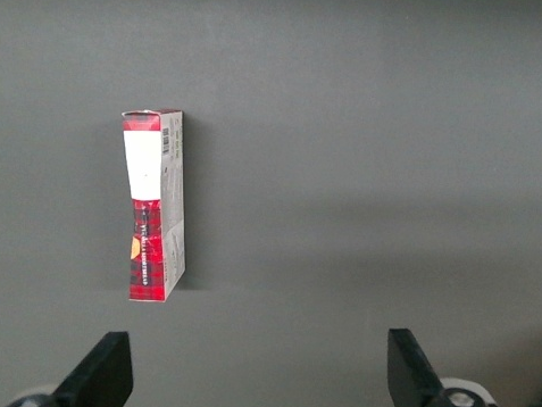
Operator: What's the camera's distance to the box? Measure in meters. Answer in a sentence. Not visible? Then just say "None".
Robot: It's about 0.459 m away.
Operator: Camera-to-spot at pixel x=59, y=2 range? Measure in meters. Tell me briefly.
Robot: 0.505 m, roughly.
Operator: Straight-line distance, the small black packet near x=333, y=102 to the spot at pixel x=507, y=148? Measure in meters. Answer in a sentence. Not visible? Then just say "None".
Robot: None
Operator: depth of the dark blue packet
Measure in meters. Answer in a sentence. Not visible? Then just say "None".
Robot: None
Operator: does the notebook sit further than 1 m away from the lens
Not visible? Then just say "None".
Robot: None
